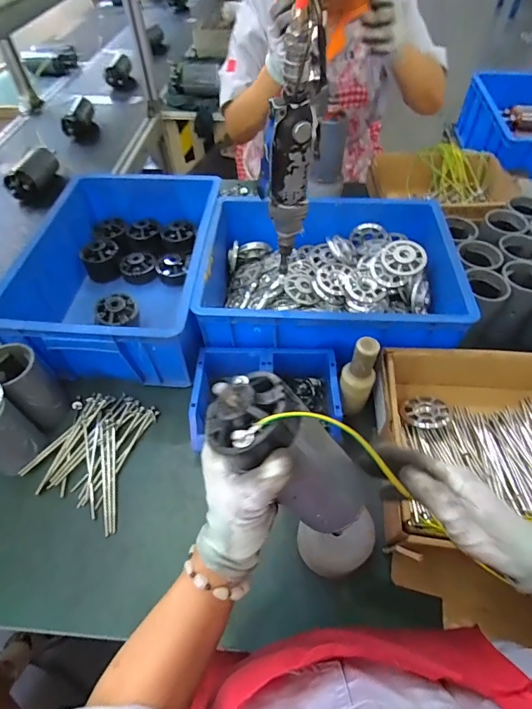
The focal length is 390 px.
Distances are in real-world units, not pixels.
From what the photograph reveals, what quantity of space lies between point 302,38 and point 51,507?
1.989 feet

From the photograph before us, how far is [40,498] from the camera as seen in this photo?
544 millimetres

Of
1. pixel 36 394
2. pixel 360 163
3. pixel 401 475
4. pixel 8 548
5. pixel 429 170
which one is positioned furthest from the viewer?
pixel 360 163

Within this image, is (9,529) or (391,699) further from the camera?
(9,529)

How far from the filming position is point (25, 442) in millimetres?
565

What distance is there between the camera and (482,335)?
0.708 m

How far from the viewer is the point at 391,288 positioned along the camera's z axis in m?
0.718

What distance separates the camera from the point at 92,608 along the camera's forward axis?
18.14 inches

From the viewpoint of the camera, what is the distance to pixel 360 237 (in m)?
0.751

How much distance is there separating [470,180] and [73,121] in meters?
1.137

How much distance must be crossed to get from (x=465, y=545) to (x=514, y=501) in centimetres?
24.6

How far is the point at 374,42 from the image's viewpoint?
0.639 metres

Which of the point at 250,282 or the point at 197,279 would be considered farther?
the point at 250,282

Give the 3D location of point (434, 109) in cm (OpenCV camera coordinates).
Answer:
(37.2, -54.2, 86.6)

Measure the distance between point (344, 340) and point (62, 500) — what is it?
0.465 meters

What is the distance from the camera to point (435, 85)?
837 mm

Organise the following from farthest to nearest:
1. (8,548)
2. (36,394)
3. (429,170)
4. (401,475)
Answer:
(429,170)
(36,394)
(8,548)
(401,475)

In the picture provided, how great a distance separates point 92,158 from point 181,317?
101.7 centimetres

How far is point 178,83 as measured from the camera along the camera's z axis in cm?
139.3

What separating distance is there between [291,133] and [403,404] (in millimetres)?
413

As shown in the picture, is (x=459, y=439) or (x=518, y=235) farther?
(x=518, y=235)

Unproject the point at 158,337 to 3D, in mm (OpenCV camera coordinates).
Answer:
(-152, -24, 554)

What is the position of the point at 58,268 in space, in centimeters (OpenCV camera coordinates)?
(-38.7, -16.0, 73.0)
